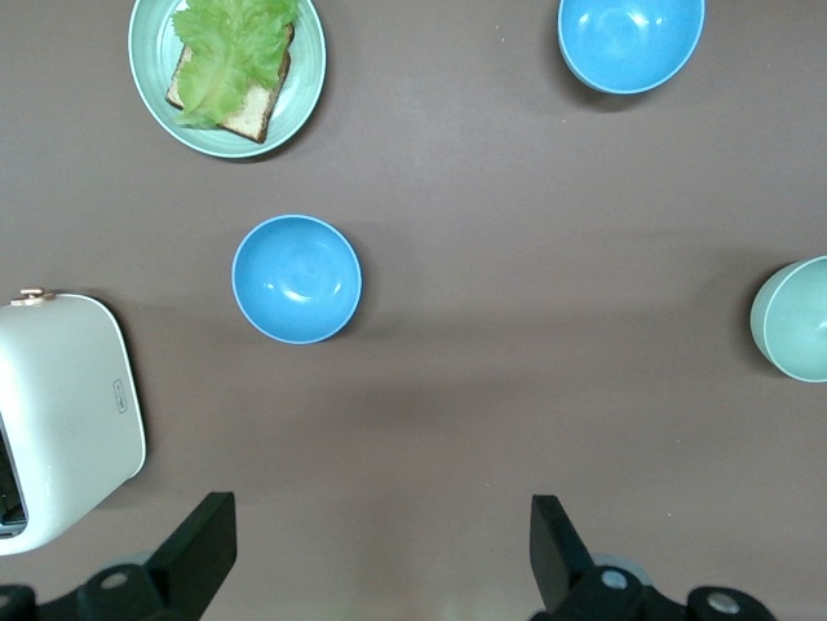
Q: Determine the physical width of the blue bowl near (297, 274).
A: 134 millimeters
Q: Work out how far the blue bowl near (297, 274) is from the green plate near (157, 45).
A: 272 millimeters
Q: Need depth of the white toaster near (73, 443) from the camera.
A: 485 millimeters
